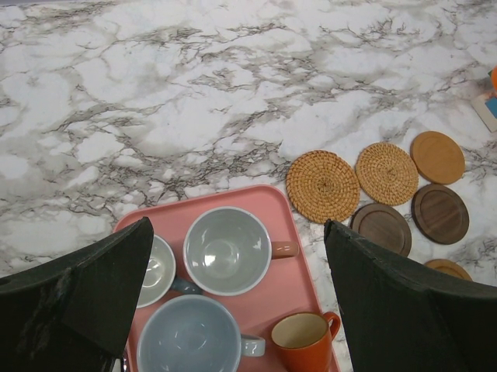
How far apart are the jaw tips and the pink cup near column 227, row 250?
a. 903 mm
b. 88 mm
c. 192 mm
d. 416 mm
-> c
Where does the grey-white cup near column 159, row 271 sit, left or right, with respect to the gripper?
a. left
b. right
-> a
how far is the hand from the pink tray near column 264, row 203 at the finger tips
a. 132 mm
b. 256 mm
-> b
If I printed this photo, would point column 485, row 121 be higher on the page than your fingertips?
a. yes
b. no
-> a
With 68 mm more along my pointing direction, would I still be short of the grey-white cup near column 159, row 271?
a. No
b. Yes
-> a
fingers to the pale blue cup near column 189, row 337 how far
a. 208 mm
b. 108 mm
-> a
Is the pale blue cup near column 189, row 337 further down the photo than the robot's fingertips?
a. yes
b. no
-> a
